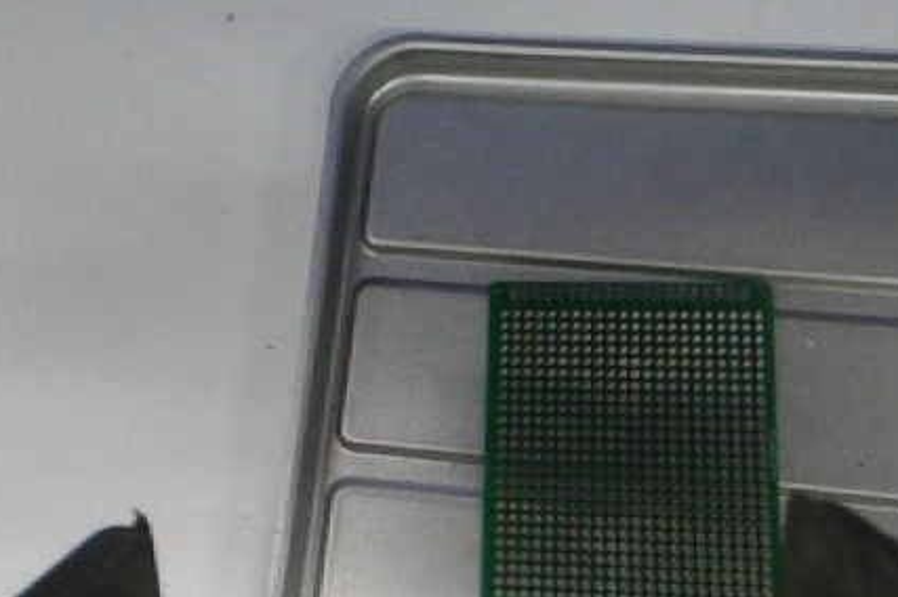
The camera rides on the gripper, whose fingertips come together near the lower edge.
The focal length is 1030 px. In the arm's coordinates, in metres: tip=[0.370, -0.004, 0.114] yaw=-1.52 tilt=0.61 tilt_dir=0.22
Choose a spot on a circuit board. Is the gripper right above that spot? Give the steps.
Circuit board: at (629, 476)
Spot straight below the gripper: (533, 577)
Error right in the image ≈ 0.021 m
Error up in the image ≈ 0.020 m
Image right, in the arm's axes = (cos(yaw), sin(yaw)) = (cos(-1.52), sin(-1.52)) = (0.051, -0.999)
Image up, in the arm's axes = (-sin(yaw), cos(yaw)) = (0.999, 0.051)
Move = error right × image right + error up × image up = 0.021 × (0.051, -0.999) + 0.020 × (0.999, 0.051) = (0.021, -0.020) m
New position = tip + move = (0.370, -0.004) + (0.021, -0.020) = (0.391, -0.024) m
Distance to move = √(0.021² + (-0.020)²) = 0.029 m
Lined up (within 0.02 m)? 0.029 ≥ 0.02, so no
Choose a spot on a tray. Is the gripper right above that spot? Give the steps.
Tray: at (417, 522)
Spot straight below the gripper: (533, 577)
Error right in the image ≈ -0.024 m
Error up in the image ≈ 0.012 m
Image right, in the arm's axes = (cos(yaw), sin(yaw)) = (cos(-1.52), sin(-1.52)) = (0.051, -0.999)
Image up, in the arm's axes = (-sin(yaw), cos(yaw)) = (0.999, 0.051)
Move = error right × image right + error up × image up = -0.024 × (0.051, -0.999) + 0.012 × (0.999, 0.051) = (0.011, 0.025) m
New position = tip + move = (0.370, -0.004) + (0.011, 0.025) = (0.381, 0.021) m
Distance to move = √(0.011² + 0.025²) = 0.027 m
Lined up (within 0.02 m)? 0.027 ≥ 0.02, so no
